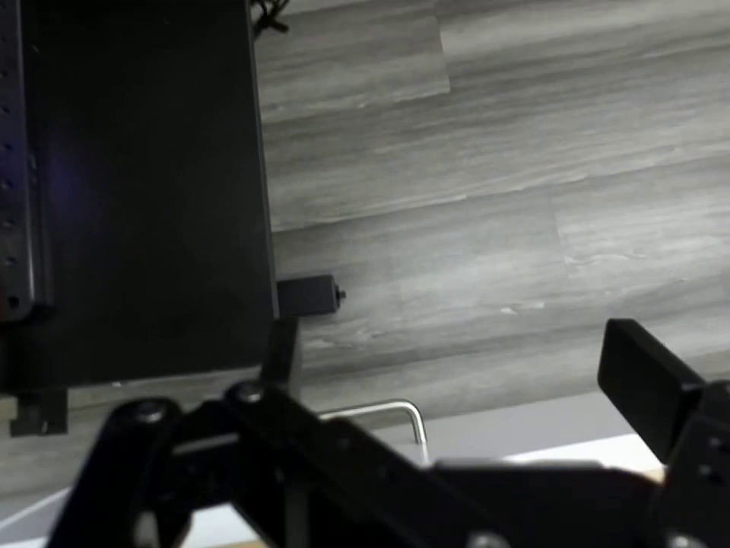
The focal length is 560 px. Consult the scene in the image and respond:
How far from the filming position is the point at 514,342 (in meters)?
1.146

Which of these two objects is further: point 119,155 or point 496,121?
point 496,121

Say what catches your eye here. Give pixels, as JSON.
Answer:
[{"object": "drawer handle", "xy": [414, 420]}]

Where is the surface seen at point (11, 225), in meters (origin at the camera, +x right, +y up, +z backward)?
(-0.229, 0.031, -0.353)

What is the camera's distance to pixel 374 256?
1.170m

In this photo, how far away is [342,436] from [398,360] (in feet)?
3.456

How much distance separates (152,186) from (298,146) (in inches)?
33.81

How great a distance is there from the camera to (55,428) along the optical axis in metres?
0.398

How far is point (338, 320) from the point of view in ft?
3.755

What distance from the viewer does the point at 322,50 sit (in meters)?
1.239

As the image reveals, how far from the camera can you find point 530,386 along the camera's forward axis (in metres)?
1.130

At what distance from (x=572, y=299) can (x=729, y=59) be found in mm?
653

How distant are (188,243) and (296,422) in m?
0.295

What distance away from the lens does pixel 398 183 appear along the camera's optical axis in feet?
3.931

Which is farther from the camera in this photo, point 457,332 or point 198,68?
point 457,332

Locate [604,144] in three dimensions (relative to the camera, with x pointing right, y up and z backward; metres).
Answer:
(0.515, 0.278, -1.223)

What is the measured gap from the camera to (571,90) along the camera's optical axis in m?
1.242

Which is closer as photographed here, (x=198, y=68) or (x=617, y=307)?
(x=198, y=68)
